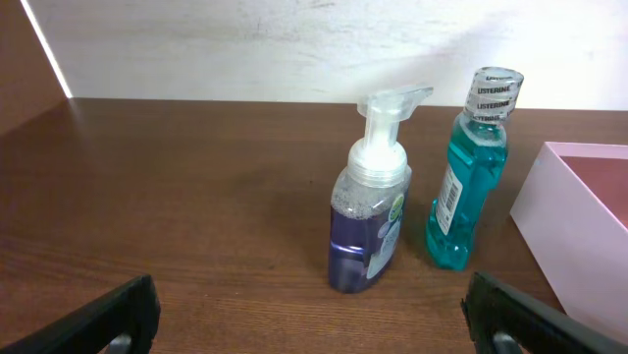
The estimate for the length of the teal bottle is 17.5cm.
